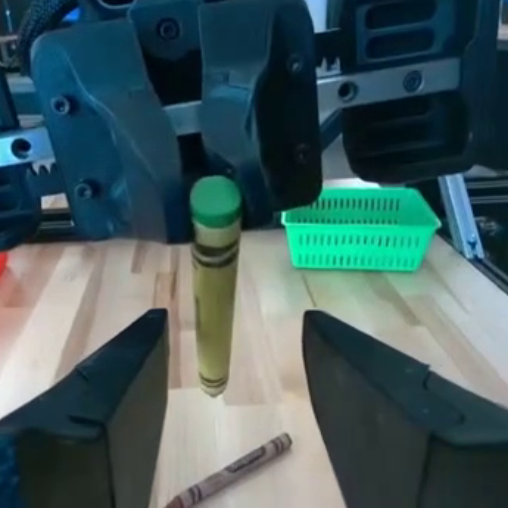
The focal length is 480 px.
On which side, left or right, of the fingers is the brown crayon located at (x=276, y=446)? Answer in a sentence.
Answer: Relative to the end effector, the brown crayon located at (x=276, y=446) falls on the right.
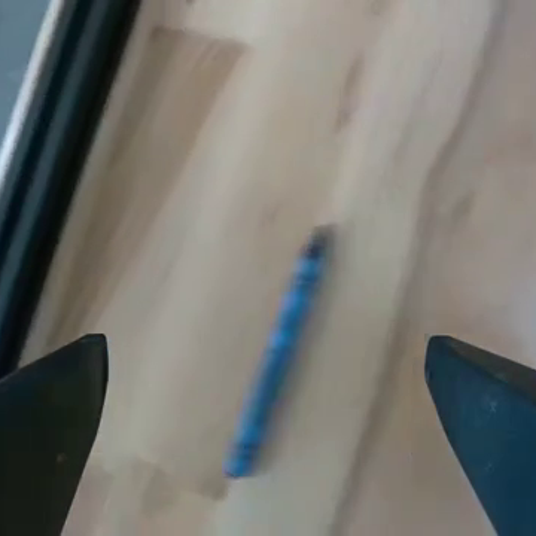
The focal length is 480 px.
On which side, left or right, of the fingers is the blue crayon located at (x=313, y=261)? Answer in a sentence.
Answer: Relative to the end effector, the blue crayon located at (x=313, y=261) falls on the right.
